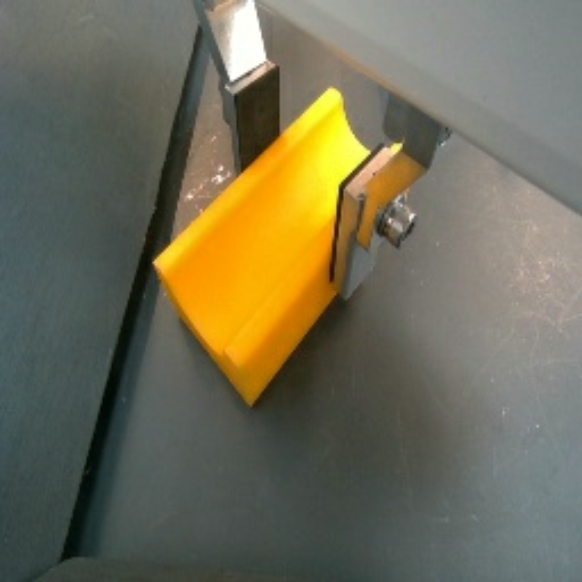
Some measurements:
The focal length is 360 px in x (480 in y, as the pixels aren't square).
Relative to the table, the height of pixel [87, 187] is 29 mm.
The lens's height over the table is 127 mm.
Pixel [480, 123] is 90 mm above the table.
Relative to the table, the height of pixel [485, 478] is 0 mm.
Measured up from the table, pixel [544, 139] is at 92 mm.
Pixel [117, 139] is 26 mm above the table.
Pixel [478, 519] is 0 mm above the table.
